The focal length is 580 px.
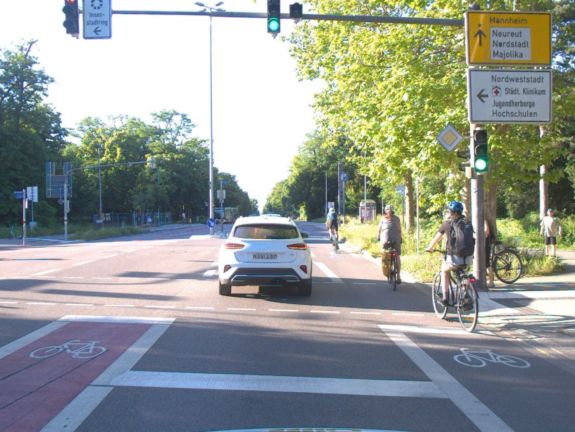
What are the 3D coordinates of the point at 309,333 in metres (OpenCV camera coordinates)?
(0.30, 1.49, 7.78)

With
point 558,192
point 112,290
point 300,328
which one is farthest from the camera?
point 558,192

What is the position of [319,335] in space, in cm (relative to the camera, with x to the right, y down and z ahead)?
(42, 148, 761)

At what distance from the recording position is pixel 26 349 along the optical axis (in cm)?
670

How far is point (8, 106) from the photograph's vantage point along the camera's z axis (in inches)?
2010

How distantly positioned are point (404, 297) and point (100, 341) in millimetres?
6173

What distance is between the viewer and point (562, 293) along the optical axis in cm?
1095

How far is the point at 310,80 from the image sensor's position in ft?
52.4

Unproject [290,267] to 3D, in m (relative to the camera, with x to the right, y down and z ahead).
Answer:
(0.06, 0.88, 10.39)

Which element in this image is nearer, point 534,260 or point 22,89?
point 534,260

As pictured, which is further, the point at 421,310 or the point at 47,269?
the point at 47,269

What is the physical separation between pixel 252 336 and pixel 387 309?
3.33 meters

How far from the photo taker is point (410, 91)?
517 inches

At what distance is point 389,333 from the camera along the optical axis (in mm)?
7840

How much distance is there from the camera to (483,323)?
28.8ft

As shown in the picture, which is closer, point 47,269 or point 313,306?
point 313,306

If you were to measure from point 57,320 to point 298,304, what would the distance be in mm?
4019

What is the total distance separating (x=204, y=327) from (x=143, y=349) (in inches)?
55.3

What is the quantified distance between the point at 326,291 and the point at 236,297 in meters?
2.03

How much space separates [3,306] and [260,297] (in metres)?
4.47

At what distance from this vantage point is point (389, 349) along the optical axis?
6.92 meters

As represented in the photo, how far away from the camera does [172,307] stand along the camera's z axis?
9780 mm

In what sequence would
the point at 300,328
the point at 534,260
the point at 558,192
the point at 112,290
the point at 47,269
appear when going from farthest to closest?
the point at 558,192
the point at 47,269
the point at 534,260
the point at 112,290
the point at 300,328
